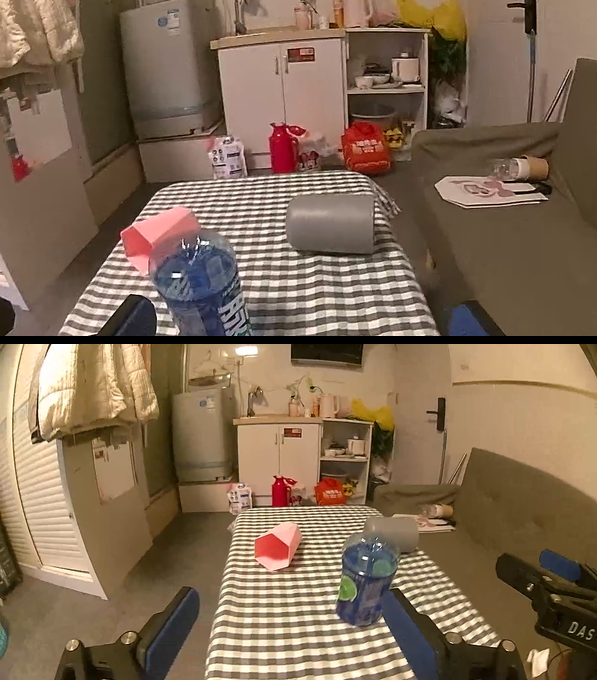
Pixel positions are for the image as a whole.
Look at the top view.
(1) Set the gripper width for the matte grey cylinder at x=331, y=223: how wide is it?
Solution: 7.1 cm
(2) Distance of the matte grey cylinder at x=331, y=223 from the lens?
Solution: 39.7 cm
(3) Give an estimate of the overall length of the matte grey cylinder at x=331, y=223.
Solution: 10.1 cm
